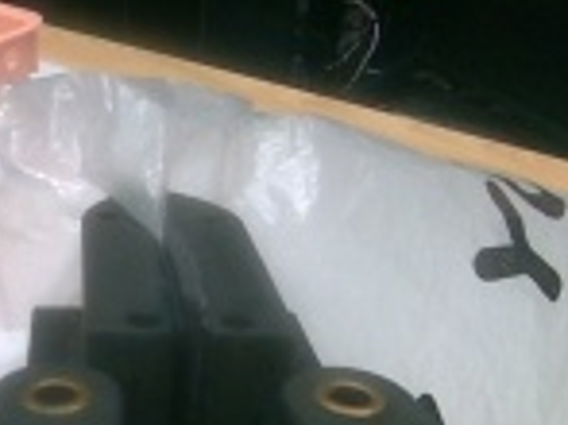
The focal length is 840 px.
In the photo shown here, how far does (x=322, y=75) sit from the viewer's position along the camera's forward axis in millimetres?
2040

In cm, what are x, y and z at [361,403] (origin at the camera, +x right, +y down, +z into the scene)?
(0.6, 1.6, 7.4)

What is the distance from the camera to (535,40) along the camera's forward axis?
73.41 inches

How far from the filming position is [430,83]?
2.043 meters

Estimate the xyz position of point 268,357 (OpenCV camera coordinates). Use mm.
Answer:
(-2, 13, 79)

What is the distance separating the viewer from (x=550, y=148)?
1.886m

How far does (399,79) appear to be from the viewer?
6.815 feet

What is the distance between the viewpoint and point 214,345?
7.7 cm

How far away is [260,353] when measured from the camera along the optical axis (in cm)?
7.8

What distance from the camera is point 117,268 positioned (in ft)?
0.300

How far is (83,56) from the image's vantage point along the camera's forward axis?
623mm
